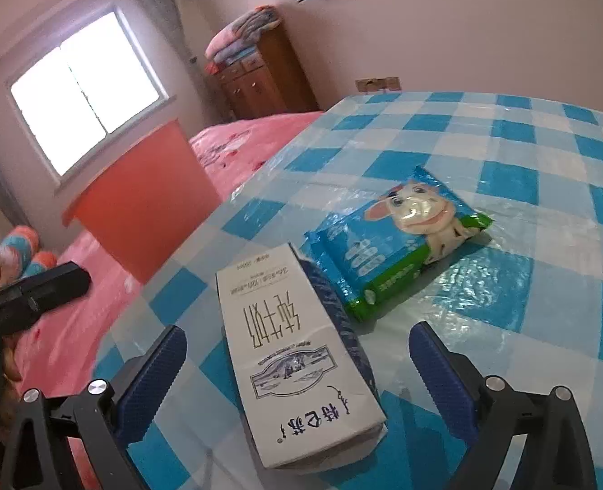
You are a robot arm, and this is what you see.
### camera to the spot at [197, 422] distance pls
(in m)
0.138

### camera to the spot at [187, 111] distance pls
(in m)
2.415

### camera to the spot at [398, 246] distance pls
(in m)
0.153

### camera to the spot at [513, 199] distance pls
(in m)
0.168

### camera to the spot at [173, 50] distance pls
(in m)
2.069

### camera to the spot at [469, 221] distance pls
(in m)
0.153

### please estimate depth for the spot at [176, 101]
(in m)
2.314

